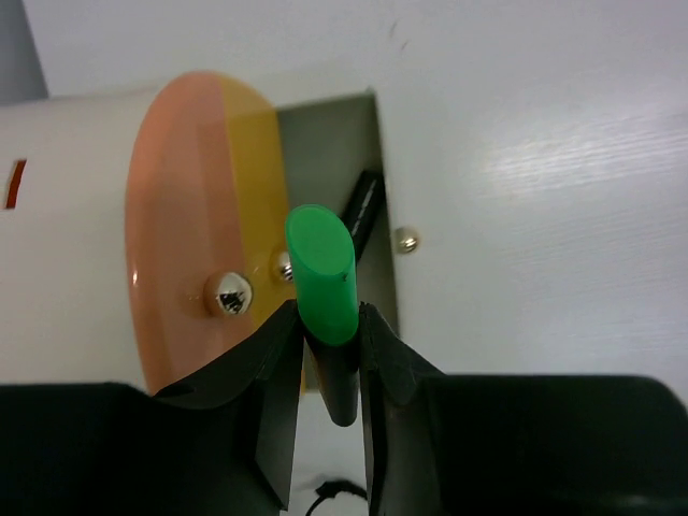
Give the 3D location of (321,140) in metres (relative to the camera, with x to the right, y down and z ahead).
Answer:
(-0.020, -0.093, 0.331)

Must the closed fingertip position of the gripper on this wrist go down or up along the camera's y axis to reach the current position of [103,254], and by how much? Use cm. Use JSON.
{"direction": "up", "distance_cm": 2.0}

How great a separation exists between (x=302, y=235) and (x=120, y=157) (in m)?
0.100

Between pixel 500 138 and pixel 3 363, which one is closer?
pixel 3 363

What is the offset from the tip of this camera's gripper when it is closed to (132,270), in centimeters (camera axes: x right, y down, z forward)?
(-7.4, -1.4, 0.7)

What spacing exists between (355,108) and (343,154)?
0.040 meters

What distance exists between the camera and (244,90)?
0.249m

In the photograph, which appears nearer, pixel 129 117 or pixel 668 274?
pixel 129 117

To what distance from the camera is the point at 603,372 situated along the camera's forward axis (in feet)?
1.232

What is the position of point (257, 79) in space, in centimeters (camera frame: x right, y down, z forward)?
(-8.3, -16.5, 38.5)

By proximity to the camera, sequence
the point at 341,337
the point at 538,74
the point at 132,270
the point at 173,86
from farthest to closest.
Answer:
1. the point at 538,74
2. the point at 173,86
3. the point at 132,270
4. the point at 341,337

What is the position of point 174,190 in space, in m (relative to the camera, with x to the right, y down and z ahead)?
(-0.073, -0.028, 0.177)

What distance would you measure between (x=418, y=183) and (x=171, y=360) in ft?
0.884

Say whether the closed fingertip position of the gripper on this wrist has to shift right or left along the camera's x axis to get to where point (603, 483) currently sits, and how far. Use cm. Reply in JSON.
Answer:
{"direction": "right", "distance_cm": 2.4}

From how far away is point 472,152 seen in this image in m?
0.364

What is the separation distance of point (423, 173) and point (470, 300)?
12.3cm

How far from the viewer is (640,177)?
1.128 feet

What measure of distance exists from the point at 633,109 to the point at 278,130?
0.931 ft

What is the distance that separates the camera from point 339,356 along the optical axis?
129 millimetres

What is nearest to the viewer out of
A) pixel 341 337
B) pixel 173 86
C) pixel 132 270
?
pixel 341 337

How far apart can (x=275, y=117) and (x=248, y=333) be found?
153 millimetres

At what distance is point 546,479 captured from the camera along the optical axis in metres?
0.029

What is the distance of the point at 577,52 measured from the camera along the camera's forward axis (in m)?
0.337

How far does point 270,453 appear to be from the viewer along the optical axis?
0.287 feet

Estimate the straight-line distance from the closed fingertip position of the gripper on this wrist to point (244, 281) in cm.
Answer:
6.8

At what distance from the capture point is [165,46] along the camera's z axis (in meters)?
0.395

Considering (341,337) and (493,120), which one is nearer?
(341,337)
